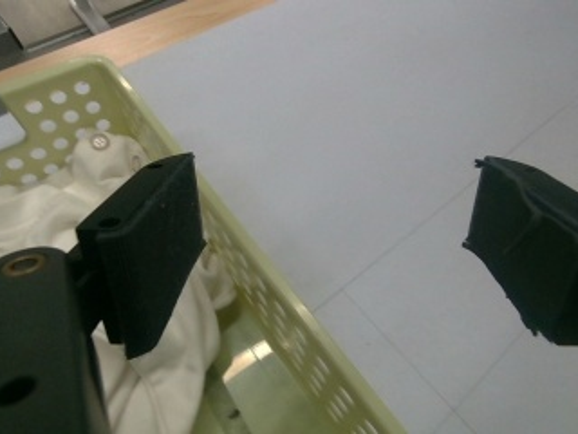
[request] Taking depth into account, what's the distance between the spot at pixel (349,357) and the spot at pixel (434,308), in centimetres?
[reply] approx. 6.2 centimetres
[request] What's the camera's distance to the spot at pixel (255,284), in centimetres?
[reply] approx. 18.9 centimetres
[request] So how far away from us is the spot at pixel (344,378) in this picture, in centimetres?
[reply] approx. 14.5 centimetres
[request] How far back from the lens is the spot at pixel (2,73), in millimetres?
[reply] approx. 404 millimetres
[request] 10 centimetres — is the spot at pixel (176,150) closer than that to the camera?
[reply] no
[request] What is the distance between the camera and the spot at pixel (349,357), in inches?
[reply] approx. 8.8 inches
